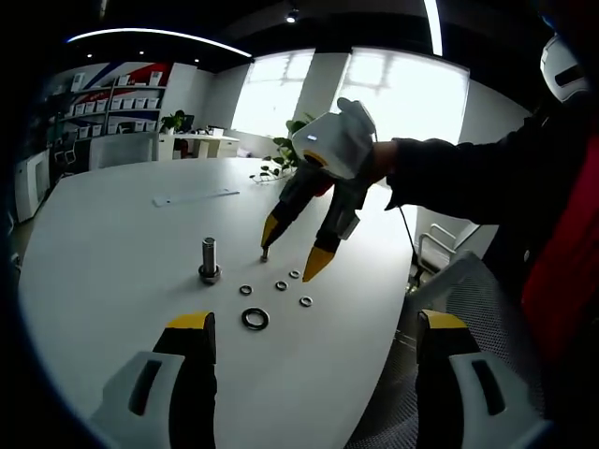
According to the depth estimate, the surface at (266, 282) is 30.0 cm from the camera.
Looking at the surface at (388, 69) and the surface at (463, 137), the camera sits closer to the surface at (463, 137).
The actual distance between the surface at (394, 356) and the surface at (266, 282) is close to 22.8 cm.
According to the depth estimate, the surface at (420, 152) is 23.2 cm from the camera.
